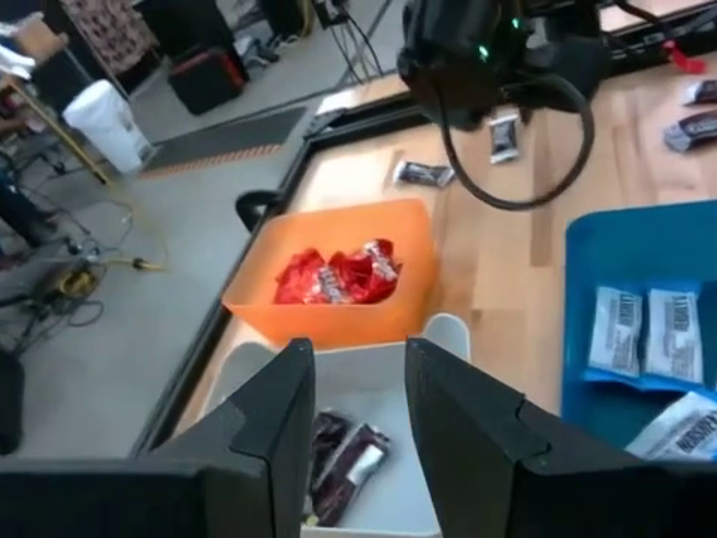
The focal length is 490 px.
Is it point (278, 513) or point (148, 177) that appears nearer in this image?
point (278, 513)

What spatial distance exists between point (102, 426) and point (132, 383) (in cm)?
20.5

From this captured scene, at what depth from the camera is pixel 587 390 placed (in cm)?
32.8

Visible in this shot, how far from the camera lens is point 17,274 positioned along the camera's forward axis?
10.140ft

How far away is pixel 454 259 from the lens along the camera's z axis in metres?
0.472

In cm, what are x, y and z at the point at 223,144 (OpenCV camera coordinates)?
(-99.3, -91.3, 347.7)

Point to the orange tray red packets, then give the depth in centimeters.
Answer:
(341, 277), 46.6 centimeters

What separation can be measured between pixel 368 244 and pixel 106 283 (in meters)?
2.688

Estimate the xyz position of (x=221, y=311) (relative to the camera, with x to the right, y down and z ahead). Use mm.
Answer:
(-154, 48, 534)

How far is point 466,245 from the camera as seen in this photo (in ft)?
1.566

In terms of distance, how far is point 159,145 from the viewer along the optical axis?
13.327 feet

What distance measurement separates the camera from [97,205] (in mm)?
3687

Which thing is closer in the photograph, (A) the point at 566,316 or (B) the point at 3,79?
(A) the point at 566,316

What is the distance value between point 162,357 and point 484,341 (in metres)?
1.916

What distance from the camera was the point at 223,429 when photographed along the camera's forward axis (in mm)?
64

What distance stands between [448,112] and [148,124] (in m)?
4.927

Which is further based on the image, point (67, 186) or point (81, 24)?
point (81, 24)

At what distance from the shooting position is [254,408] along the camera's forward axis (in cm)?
7.0
